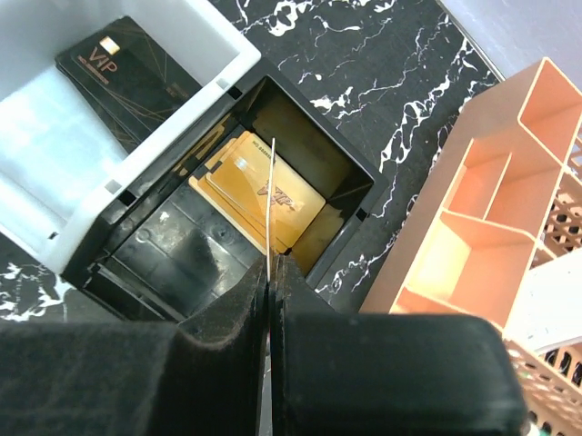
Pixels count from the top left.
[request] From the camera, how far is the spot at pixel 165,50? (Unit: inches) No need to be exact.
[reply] 10 in
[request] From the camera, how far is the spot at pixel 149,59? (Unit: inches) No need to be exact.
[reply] 10 in
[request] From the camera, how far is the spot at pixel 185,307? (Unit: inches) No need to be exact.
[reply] 10 in
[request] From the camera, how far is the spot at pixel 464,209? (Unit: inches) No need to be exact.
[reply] 13 in
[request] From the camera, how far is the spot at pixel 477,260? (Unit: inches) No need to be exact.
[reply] 12 in
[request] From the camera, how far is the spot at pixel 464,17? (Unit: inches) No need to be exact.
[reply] 16 in
